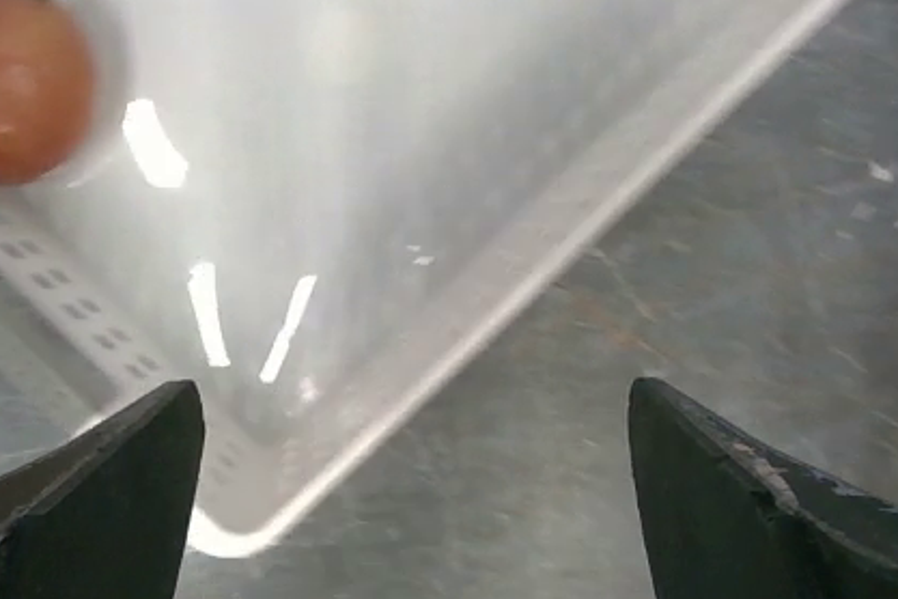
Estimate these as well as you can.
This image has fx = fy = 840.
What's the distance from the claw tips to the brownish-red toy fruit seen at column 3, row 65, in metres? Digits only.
0.193
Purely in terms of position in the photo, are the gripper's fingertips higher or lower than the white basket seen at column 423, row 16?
lower
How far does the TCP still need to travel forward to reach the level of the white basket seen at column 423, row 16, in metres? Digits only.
0.208
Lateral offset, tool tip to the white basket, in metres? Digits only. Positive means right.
0.003
